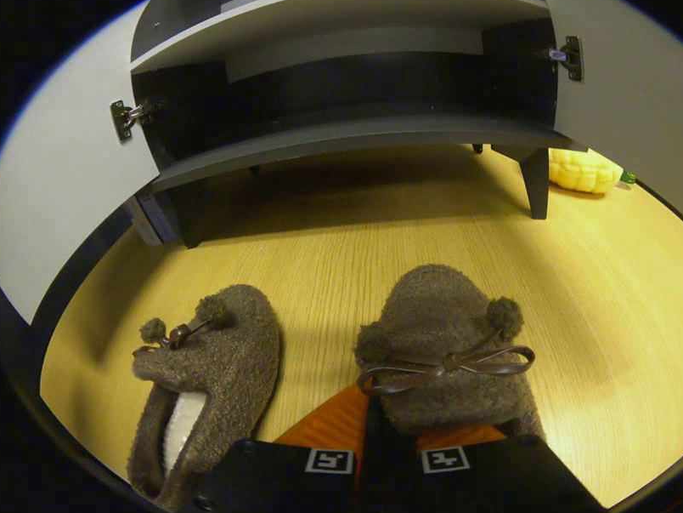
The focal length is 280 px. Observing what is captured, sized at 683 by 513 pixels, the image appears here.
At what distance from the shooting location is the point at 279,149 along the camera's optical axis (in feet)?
0.76

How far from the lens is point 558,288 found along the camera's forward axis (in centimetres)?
18.6

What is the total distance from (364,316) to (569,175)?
1.229 feet

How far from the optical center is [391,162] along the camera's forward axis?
453mm

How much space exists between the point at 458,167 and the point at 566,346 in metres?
0.36

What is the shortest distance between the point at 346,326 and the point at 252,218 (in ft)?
0.83

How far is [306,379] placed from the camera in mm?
179

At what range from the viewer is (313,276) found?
0.862 ft

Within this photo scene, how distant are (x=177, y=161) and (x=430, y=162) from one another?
1.341ft

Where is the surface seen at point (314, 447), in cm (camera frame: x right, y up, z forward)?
(-1.3, -7.7, 7.4)

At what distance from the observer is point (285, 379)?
0.597 ft

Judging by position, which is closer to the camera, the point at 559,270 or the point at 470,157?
the point at 559,270

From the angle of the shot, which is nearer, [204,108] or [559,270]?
[559,270]

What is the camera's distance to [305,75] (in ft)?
1.38

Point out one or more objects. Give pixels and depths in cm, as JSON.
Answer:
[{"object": "open shoe cabinet", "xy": [347, 138], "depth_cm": 22.2}]

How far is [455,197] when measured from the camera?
33.0 centimetres

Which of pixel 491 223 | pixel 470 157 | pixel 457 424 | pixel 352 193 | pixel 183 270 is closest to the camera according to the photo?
pixel 457 424

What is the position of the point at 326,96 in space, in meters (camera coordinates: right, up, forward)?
(-0.043, 0.357, 0.452)
